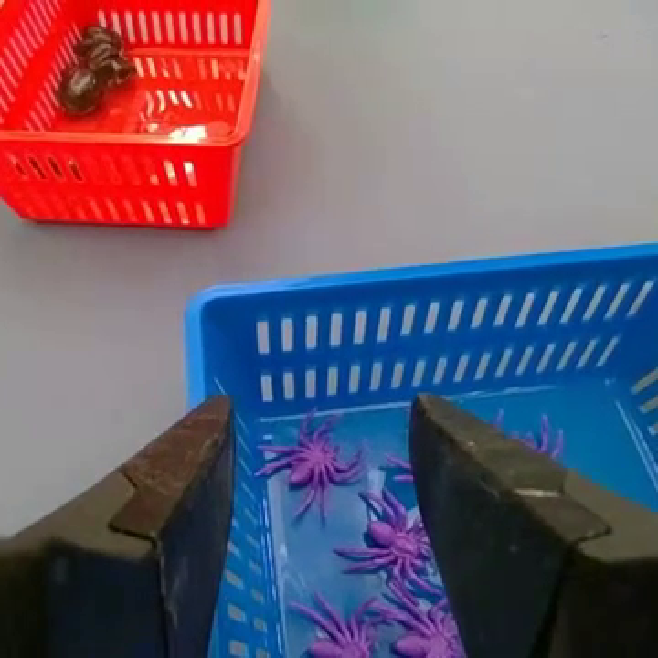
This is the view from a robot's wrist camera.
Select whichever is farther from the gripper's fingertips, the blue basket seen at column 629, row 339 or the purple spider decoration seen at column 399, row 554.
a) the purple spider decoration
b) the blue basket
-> b
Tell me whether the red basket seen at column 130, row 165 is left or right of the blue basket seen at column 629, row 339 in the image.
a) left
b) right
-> a
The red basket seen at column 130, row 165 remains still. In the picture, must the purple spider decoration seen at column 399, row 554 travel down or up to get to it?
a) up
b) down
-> a
